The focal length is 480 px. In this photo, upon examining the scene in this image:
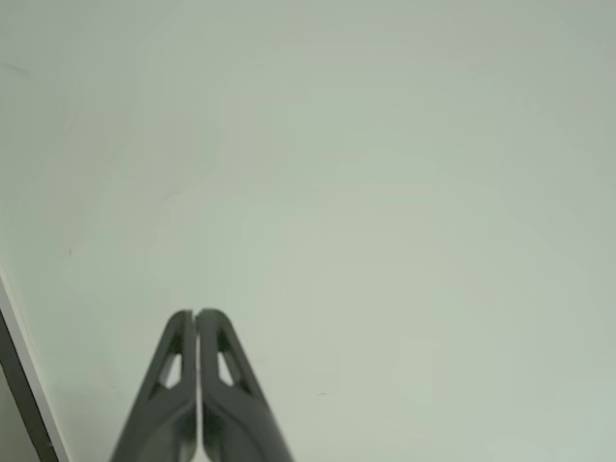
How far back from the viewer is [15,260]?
704mm

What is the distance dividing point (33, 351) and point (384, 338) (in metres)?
0.634

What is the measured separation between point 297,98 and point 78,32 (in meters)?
0.309

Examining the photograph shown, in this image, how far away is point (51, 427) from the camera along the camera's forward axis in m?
0.828

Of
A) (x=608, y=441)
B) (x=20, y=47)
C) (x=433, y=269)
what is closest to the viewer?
(x=20, y=47)

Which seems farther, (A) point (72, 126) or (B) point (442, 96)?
(B) point (442, 96)

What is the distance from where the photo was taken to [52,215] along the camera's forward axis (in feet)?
2.257

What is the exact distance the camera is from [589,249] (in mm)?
831

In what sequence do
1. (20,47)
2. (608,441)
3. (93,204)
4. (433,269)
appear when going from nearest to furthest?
(20,47), (93,204), (433,269), (608,441)

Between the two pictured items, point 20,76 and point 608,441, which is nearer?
point 20,76

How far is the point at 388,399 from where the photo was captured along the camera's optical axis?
0.898 metres

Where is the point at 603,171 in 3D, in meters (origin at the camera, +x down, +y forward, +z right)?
(-0.079, 0.786, 0.406)

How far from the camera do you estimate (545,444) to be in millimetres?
975

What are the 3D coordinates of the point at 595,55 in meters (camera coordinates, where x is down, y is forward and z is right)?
(-0.220, 0.725, 0.358)

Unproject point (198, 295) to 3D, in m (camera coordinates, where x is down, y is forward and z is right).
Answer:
(0.106, 0.770, -0.179)

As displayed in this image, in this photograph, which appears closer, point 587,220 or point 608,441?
point 587,220

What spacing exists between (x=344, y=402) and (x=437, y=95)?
53.6 cm

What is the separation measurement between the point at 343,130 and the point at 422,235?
0.206 m

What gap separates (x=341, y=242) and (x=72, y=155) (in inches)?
17.06

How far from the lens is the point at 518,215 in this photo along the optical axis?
796 millimetres

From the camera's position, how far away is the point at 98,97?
2.099 ft

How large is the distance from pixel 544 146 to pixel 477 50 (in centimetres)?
16.9

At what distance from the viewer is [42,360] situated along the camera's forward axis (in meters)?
0.779
